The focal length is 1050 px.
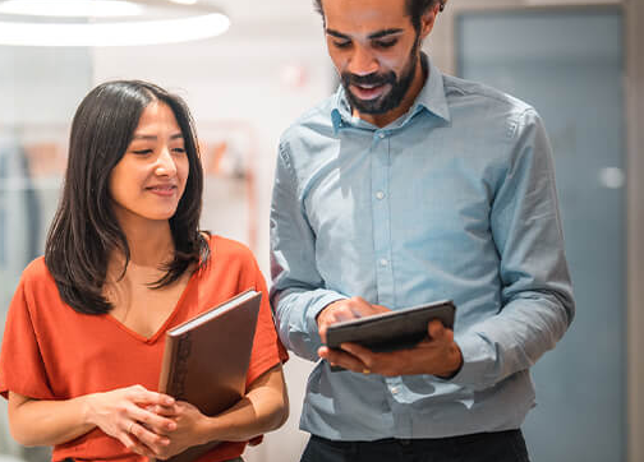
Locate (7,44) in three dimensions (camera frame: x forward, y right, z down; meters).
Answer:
(2.63, -0.79, -0.47)

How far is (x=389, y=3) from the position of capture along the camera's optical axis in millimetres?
1460

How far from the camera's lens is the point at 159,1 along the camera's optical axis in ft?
15.6

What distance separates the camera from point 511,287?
1.49 meters

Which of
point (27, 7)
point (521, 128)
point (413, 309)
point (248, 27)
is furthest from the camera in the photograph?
point (248, 27)

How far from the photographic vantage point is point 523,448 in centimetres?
153

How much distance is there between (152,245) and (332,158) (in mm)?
305

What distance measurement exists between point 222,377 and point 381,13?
0.55 meters

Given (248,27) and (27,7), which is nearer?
(27,7)

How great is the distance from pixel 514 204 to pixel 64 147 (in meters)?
1.63

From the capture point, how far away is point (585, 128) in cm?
487

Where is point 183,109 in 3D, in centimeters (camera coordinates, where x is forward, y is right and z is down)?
(159, -21, -19)

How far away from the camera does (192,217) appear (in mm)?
1627

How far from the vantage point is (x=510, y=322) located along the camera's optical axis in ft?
4.68

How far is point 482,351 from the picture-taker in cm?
139

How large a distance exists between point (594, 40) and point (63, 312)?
152 inches

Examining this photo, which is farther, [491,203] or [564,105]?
[564,105]

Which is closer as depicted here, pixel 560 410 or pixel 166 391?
pixel 166 391

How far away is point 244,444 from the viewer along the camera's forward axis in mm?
1631

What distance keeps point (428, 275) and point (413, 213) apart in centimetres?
9

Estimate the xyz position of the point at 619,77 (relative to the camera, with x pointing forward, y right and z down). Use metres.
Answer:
(4.84, 1.35, -0.70)

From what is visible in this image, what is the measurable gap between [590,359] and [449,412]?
354 cm

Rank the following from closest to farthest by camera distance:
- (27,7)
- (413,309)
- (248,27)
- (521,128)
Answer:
1. (413,309)
2. (521,128)
3. (27,7)
4. (248,27)
